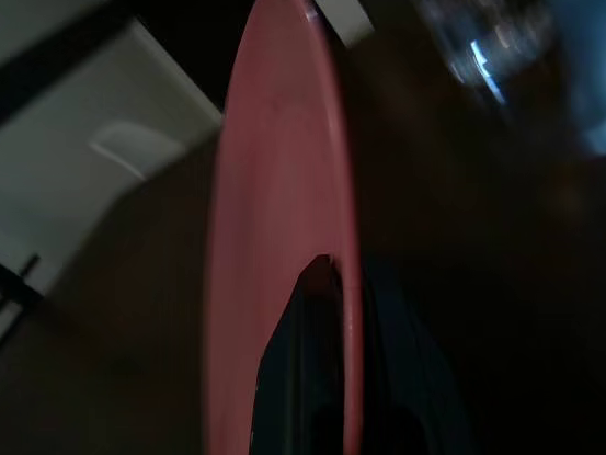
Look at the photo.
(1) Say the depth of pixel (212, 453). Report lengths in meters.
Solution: I'd say 0.217 m.
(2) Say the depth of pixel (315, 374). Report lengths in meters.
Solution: I'd say 0.071 m.
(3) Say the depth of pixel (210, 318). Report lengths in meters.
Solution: I'd say 0.239 m.
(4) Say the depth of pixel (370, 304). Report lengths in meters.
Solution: I'd say 0.081 m.
